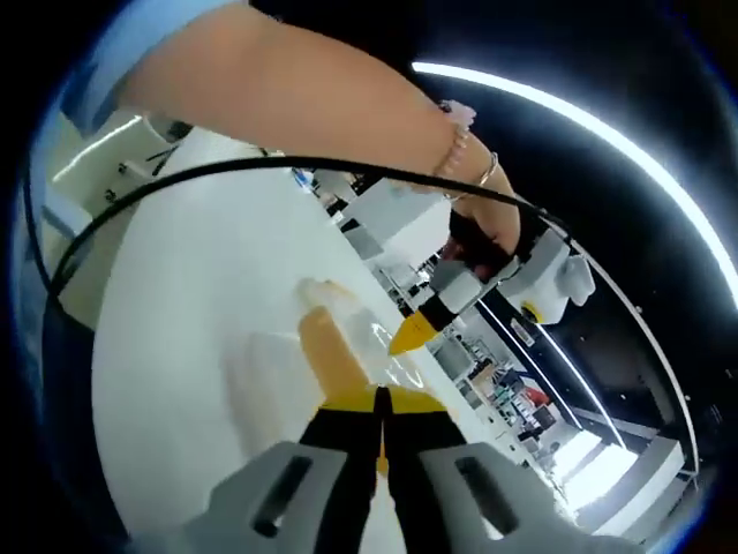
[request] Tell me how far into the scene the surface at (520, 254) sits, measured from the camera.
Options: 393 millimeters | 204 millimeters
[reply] 204 millimeters
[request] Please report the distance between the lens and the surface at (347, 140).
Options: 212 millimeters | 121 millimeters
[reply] 121 millimeters
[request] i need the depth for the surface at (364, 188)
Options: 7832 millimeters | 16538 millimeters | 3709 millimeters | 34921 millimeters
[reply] 3709 millimeters
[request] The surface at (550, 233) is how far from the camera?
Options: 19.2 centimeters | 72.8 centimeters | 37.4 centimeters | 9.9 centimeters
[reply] 19.2 centimeters
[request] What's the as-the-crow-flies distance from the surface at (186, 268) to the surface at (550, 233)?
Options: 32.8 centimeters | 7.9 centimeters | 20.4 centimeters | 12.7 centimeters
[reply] 32.8 centimeters
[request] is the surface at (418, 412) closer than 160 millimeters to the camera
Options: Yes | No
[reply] Yes
